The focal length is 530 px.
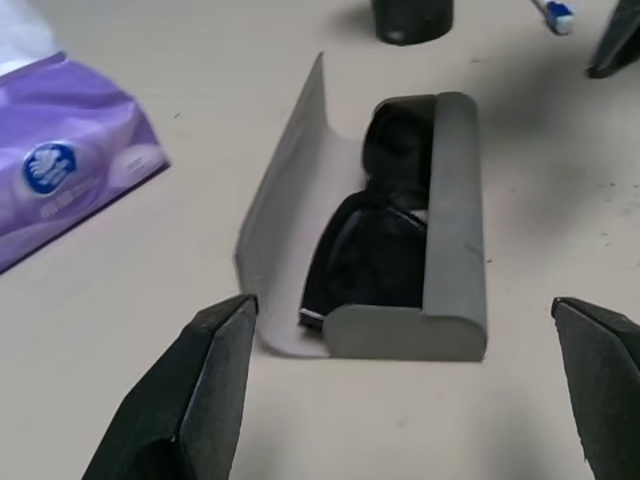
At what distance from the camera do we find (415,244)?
0.206 m

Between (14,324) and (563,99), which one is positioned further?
(563,99)

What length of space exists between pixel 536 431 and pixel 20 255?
0.865 ft

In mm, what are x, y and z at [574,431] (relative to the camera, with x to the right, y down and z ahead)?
(80, 61, 157)

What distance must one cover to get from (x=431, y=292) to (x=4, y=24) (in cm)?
26.9

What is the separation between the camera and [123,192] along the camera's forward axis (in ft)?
1.050

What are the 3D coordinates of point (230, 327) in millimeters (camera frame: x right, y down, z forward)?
(-17, 17, 103)

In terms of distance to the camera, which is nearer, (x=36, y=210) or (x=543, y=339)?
(x=543, y=339)

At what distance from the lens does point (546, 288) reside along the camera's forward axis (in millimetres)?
202

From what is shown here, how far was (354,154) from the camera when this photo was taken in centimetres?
30.1

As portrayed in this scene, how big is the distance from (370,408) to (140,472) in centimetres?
11.8

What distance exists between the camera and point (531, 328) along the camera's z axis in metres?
0.190

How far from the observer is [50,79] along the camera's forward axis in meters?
0.296

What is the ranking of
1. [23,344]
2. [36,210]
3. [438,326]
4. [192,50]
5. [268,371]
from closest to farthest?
[438,326], [268,371], [23,344], [36,210], [192,50]

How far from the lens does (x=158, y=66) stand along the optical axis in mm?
474

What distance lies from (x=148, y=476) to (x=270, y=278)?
0.132m

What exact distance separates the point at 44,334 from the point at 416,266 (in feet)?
0.566

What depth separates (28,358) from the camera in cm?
23.5

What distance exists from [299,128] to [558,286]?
132 mm

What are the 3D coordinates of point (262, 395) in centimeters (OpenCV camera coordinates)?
(-2.1, 5.8, 19.4)

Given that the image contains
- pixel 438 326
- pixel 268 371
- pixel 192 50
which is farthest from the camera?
pixel 192 50

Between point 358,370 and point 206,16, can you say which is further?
point 206,16

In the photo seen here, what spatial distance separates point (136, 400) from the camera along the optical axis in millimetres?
83
